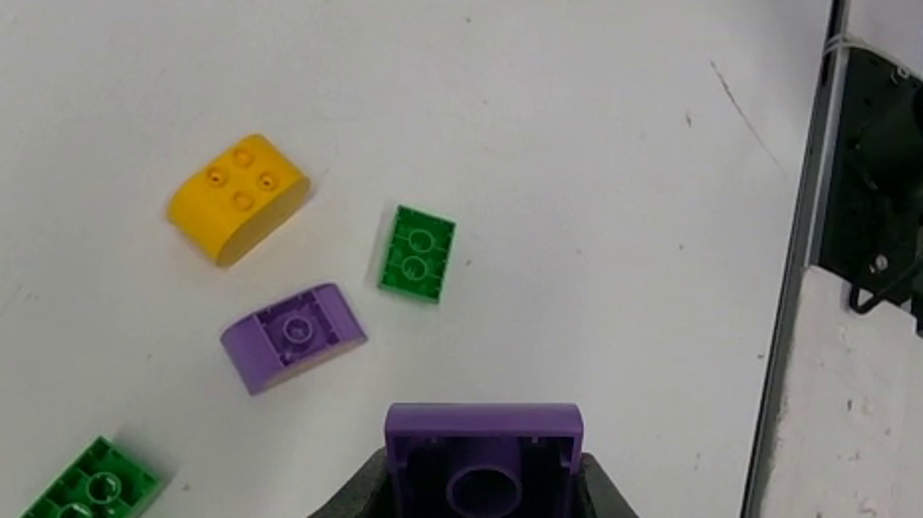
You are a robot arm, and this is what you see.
> Tell me the width of the yellow lego located at x=251, y=189 in the real world. Reply in plain English.
About 2.3 inches across.
> Which one is farther, camera-wise: the yellow lego located at x=251, y=189 or the purple lego located at x=479, y=473? Reply in plain English.
The yellow lego lies farther out.
